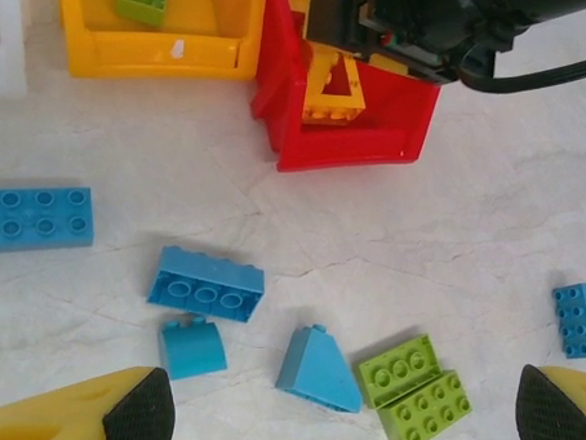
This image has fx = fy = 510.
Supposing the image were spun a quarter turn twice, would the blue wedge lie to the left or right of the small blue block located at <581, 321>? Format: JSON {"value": "right"}
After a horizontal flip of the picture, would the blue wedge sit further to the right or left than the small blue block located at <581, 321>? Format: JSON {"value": "right"}
